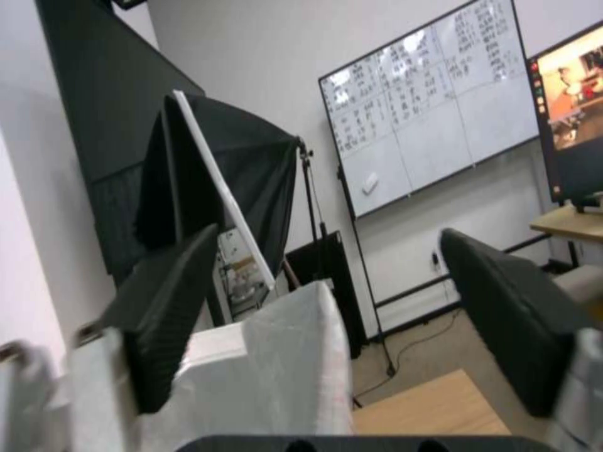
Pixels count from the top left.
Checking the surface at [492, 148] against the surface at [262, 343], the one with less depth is the surface at [262, 343].
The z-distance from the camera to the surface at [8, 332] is 2.4 feet.
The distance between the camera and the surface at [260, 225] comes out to 4.0 feet.
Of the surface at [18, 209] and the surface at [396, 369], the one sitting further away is the surface at [396, 369].
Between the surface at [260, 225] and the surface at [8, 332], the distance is 2.5 feet.
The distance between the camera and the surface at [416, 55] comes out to 7.5 feet.
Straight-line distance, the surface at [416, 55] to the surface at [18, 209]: 7.8 feet.
